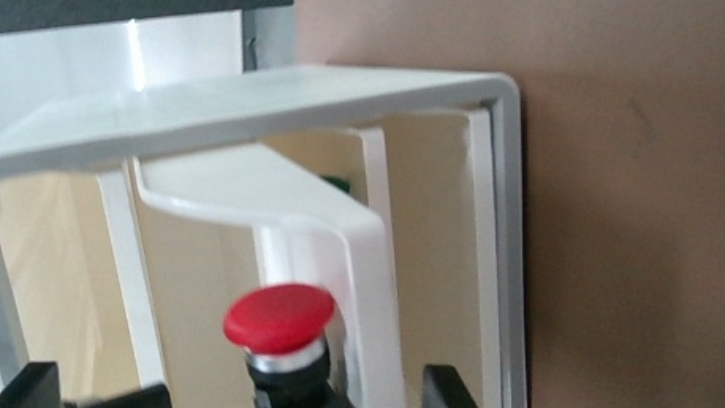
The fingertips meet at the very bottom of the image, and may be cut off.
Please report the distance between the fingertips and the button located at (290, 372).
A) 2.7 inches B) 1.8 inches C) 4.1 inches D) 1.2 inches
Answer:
B
